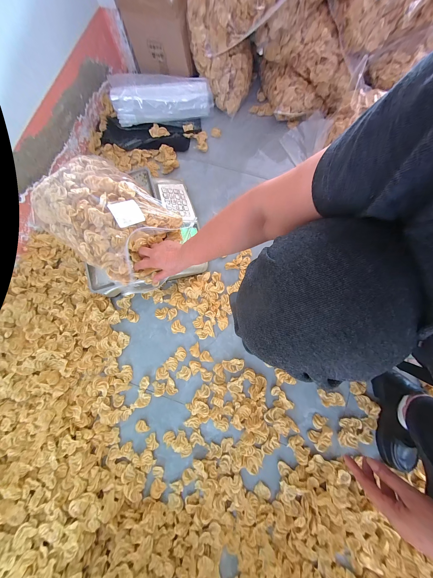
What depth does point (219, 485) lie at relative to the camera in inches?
20.13

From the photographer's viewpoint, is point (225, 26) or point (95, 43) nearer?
point (225, 26)

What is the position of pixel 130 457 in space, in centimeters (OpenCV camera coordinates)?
(-24.5, 48.1, 53.8)

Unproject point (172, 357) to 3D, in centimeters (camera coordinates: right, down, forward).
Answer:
(-13.7, 21.4, 58.4)

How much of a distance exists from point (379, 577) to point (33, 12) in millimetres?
1865

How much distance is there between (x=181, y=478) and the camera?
0.530 metres

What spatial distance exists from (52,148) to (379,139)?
902 mm

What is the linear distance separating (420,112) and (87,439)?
32.85 inches

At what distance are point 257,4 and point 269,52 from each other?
0.111m

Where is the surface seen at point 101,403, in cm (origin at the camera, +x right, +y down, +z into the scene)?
(-34.4, 34.0, 56.2)

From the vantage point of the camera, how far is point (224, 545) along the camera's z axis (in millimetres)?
490

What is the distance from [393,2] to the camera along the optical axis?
49.5 centimetres

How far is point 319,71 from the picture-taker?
607 mm

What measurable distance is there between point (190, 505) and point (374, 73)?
4.636 ft

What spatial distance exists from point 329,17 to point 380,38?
6.23 inches

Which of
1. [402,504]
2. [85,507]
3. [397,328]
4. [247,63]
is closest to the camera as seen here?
[397,328]

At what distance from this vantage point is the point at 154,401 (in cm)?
56.6

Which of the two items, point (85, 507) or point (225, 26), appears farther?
point (225, 26)

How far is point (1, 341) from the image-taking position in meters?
0.572

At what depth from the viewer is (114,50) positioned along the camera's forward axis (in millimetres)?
694

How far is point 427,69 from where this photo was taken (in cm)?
11.3

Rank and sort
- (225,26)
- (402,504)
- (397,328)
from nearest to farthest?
(397,328) → (402,504) → (225,26)

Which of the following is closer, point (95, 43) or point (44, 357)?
point (44, 357)
